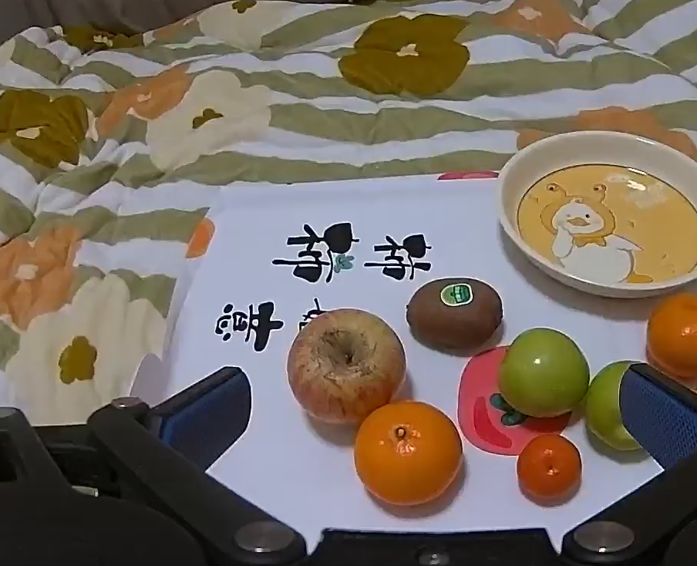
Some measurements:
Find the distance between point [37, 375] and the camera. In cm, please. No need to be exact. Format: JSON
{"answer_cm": 70}
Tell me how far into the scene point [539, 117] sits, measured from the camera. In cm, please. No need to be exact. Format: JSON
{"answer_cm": 88}
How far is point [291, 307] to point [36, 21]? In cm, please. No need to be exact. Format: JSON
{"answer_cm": 161}
